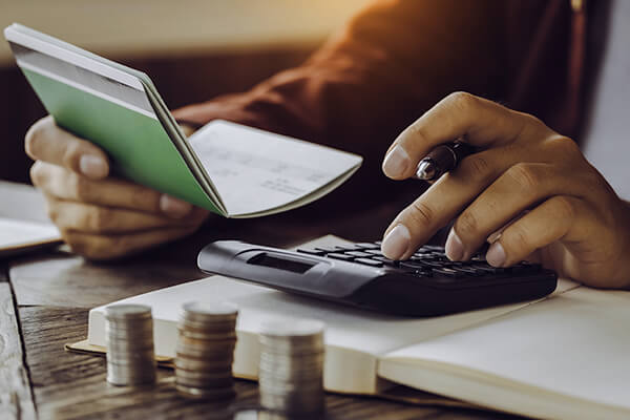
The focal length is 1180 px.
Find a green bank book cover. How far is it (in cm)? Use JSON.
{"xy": [107, 112], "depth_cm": 58.8}
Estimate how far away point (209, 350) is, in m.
0.40
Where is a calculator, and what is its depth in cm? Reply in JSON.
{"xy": [380, 275], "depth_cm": 43.9}
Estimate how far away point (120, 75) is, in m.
0.52
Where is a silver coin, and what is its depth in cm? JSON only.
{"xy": [292, 329], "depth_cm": 38.1}
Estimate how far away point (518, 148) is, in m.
0.55
